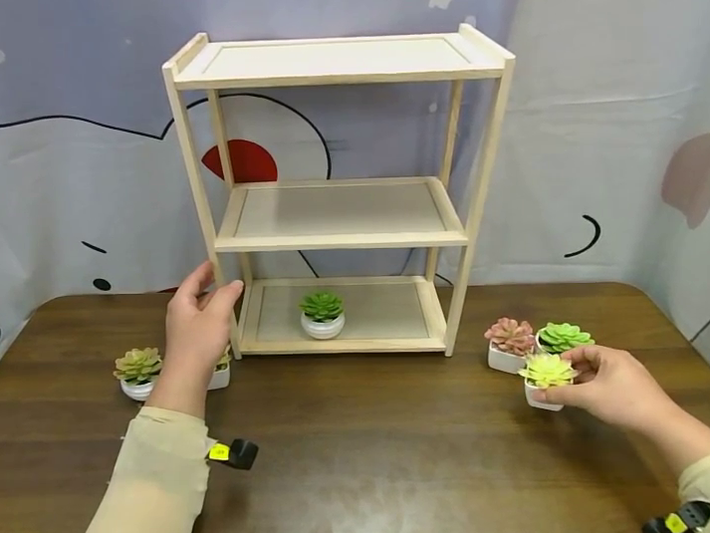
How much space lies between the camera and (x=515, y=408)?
2.056 feet

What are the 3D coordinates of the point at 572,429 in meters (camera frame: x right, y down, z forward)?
(0.262, 0.219, 0.602)

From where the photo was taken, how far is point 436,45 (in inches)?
20.97

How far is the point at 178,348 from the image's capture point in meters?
0.45

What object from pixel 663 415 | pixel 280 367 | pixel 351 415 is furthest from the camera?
pixel 280 367

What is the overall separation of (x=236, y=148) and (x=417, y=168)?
0.25m

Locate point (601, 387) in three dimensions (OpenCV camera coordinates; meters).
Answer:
(0.248, 0.137, 0.510)

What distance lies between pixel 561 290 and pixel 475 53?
524mm

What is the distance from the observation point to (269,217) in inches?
24.08

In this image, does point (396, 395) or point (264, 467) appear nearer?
point (264, 467)

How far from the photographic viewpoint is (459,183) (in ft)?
2.25

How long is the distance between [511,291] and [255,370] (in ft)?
1.52

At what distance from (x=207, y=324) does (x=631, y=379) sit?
1.390 feet

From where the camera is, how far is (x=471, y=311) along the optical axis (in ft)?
2.66

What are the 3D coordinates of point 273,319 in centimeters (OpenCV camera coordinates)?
(-12.3, 8.8, 72.3)

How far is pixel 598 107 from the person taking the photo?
688mm

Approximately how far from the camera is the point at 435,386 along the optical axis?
0.65 metres

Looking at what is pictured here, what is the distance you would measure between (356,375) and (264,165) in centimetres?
34.5

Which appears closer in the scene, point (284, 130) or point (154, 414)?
point (154, 414)

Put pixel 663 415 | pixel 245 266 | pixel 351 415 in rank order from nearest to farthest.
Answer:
pixel 663 415 → pixel 351 415 → pixel 245 266

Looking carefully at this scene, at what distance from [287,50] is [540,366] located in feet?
1.59

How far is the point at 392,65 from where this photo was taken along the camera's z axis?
0.48 metres
